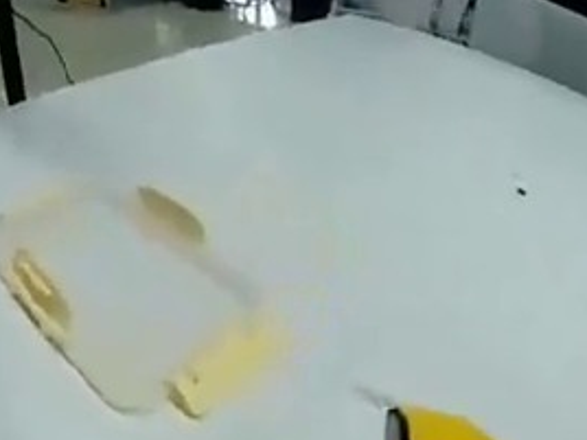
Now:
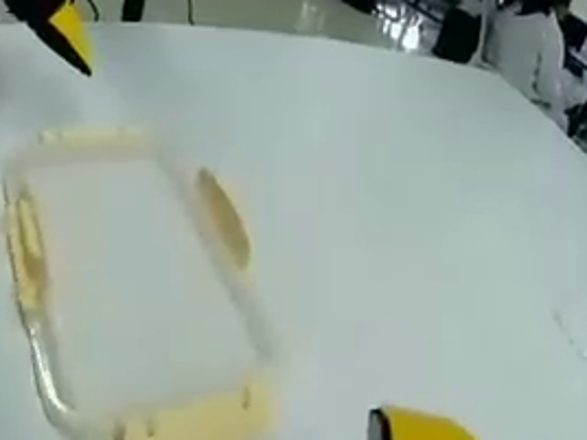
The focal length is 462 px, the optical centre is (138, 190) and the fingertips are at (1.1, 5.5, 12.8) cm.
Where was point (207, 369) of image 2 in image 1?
[206, 326]
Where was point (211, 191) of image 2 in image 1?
[153, 200]
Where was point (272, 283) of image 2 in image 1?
[230, 247]
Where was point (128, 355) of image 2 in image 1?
[148, 339]
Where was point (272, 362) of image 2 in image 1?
[257, 300]
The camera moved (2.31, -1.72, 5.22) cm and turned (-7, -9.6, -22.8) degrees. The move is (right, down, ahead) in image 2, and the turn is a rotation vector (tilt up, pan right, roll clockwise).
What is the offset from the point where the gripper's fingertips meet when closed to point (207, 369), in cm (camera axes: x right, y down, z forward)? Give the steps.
Same point in image 1: (206, 326)
Lens distortion: too large to triangulate
Depth by eye ≈ 19.2 cm
Right of the camera ≈ 3.0 cm
Down from the camera ≈ 8.0 cm
From the fingertips = (right, down, depth) − fingertips = (3.0, 8.0, 19.2) − (1.1, 5.5, 12.8) = (1.9, 2.5, 6.4) cm
Would closing now pinch that exact spot? no
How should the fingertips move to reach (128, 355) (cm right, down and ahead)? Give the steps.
Same point in image 1: (148, 339)
Lens distortion: small
Without the rotation = (148, 339) rotated by (7, 9.6, 22.8) degrees = (176, 288)
Disparity in y = 288 − 355 = -67 px
Pixels from centre = 288 − 190 = 98 px
Depth = (focal length × move down − pixels from centre × move ahead) ÷ disparity = (462 × (-1.72) − 98 × 5.22) ÷ (-67) = (-794.64 − 511.56) ÷ (-67) = -1306.2 ÷ (-67) = 19.5 cm
Right of the camera ≈ -0.5 cm
Down from the camera ≈ 7.4 cm
From the fingertips = (right, down, depth) − fingertips = (-0.5, 7.4, 19.5) − (1.1, 5.5, 12.8) = (-1.6, 1.9, 6.7) cm
Would closing now pinch that exact spot? no
